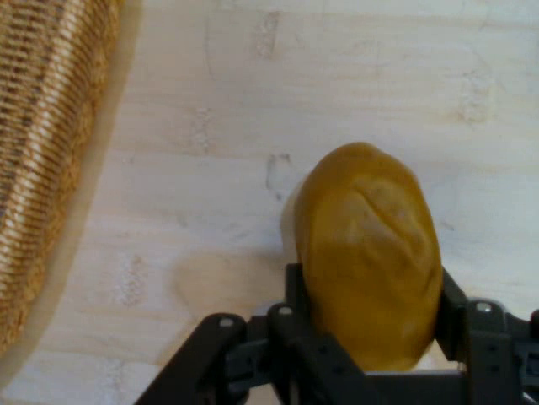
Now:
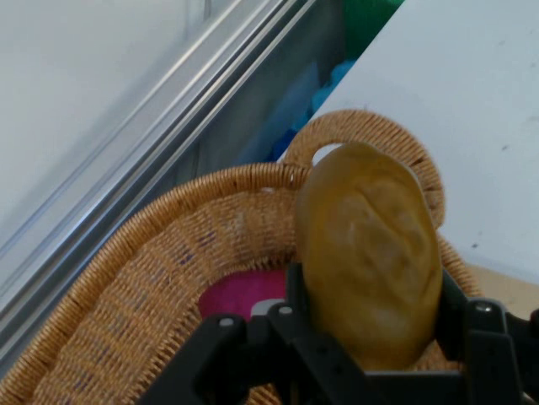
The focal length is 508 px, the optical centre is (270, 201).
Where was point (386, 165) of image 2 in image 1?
moved
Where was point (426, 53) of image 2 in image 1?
out of view
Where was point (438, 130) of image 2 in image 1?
out of view
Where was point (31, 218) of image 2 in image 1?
out of view
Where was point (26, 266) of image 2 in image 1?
out of view
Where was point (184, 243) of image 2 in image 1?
out of view
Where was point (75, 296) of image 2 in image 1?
out of view
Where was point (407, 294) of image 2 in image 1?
moved
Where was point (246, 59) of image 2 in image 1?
out of view
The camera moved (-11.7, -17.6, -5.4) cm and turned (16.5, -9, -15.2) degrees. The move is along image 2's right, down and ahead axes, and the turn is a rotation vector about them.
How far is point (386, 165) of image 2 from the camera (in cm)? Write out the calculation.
Same point in image 1: it moved, so can't triangulate
Depth by eye ≈ 16.2 cm
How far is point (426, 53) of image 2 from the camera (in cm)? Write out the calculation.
Same point in image 1: out of view, so can't triangulate
Depth by eye ≈ 51.9 cm
